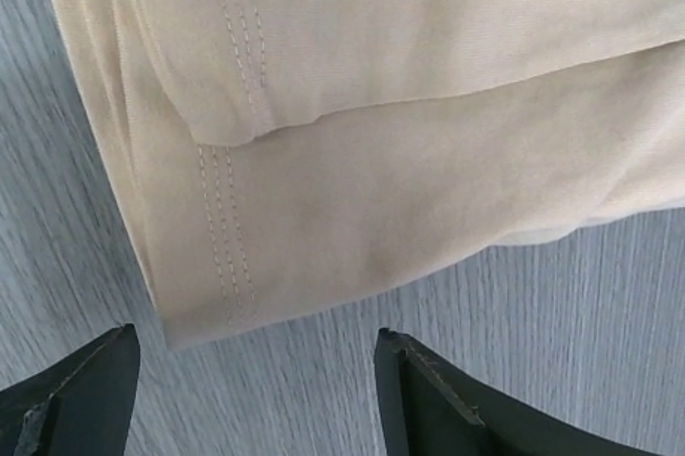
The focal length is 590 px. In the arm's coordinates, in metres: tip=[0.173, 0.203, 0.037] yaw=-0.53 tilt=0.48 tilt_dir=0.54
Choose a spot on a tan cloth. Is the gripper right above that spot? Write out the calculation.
Tan cloth: pixel (530, 82)
Spot straight below the gripper: (251, 329)
Offset right in the image ≈ 0.073 m
Offset up in the image ≈ 0.062 m
Image right, in the arm's axes = (cos(yaw), sin(yaw)) = (cos(-0.53), sin(-0.53)) = (0.863, -0.506)
Image up, in the arm's axes = (-sin(yaw), cos(yaw)) = (0.506, 0.863)
Move = offset right × image right + offset up × image up = 0.073 × (0.863, -0.506) + 0.062 × (0.506, 0.863) = (0.094, 0.017) m
Target = tip + move = (0.173, 0.203) + (0.094, 0.017) = (0.267, 0.220) m
Length of the move = √(0.094² + 0.017²) = 0.096 m
Lined up (within 0.02 m)? 0.096 ≥ 0.02, so no
